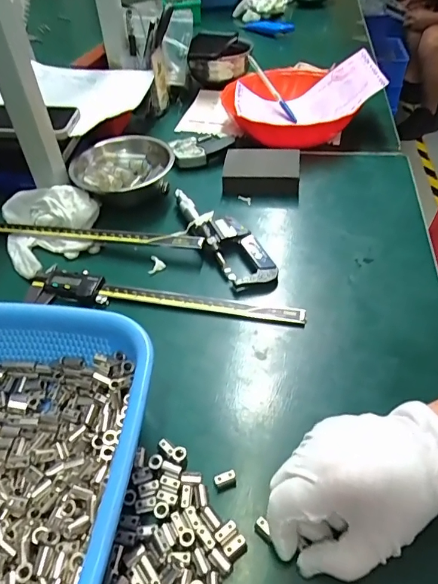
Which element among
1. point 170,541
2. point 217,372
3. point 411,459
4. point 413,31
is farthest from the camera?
point 413,31

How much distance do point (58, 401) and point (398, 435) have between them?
0.253 meters

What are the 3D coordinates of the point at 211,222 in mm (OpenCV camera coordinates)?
(-9, -79, 501)

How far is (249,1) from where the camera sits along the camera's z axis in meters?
1.167

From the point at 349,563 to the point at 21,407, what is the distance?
259mm

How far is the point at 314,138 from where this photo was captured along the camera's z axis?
2.079ft

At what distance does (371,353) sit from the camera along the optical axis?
15.01 inches

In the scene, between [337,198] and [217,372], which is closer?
[217,372]

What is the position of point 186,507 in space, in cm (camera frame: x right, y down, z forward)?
(-2.2, 14.4, 29.4)

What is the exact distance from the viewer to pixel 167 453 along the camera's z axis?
0.321 m

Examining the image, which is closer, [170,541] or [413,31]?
[170,541]

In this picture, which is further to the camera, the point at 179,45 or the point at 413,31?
the point at 413,31

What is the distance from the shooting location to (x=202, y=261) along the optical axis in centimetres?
48.7

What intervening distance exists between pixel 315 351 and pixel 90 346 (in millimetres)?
191

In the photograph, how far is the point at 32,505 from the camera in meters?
0.293

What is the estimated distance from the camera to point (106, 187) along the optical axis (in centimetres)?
50.8

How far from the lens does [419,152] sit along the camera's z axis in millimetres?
2315

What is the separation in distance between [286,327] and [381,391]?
10.0cm

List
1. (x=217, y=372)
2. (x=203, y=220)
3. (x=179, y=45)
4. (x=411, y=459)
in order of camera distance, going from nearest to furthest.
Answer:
(x=411, y=459) → (x=217, y=372) → (x=203, y=220) → (x=179, y=45)

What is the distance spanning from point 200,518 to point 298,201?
0.384 metres

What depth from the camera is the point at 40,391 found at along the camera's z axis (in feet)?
1.180

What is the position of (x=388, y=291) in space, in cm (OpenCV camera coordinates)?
(16.7, -0.1, 43.2)

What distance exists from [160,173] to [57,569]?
0.418m
